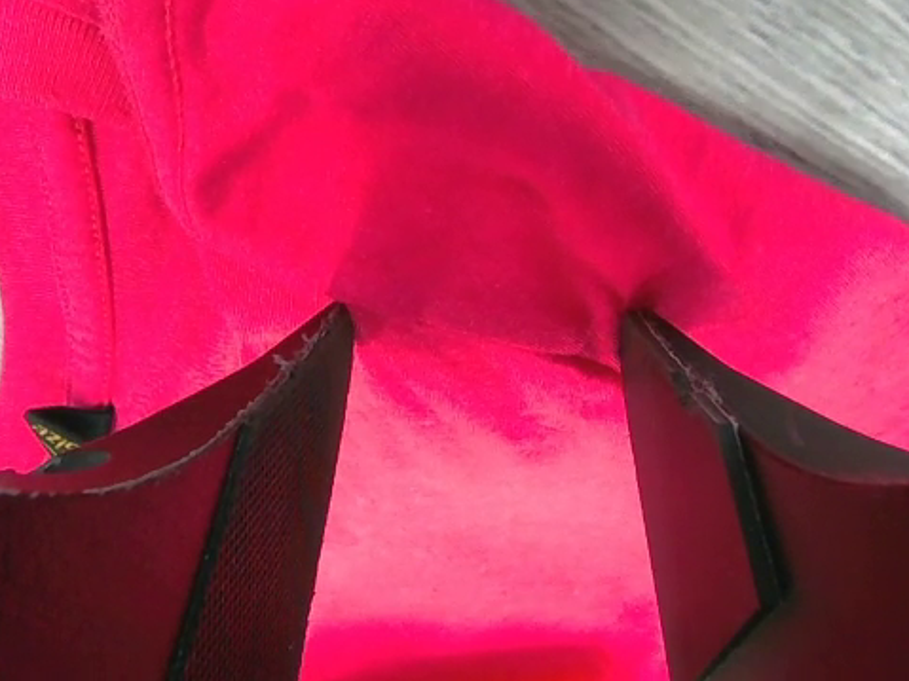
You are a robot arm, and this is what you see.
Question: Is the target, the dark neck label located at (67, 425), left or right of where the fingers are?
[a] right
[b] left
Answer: [b]

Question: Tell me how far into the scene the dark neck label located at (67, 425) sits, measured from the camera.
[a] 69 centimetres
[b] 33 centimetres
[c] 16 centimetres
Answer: [c]

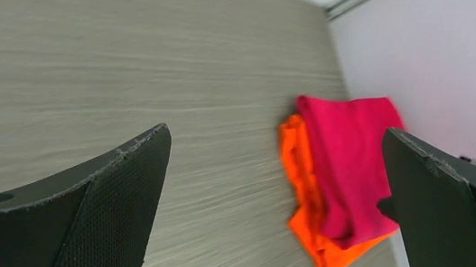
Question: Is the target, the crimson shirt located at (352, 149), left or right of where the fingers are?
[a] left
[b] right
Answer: [b]

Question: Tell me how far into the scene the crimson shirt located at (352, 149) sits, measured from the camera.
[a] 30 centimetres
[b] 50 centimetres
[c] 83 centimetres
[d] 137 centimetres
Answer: [b]

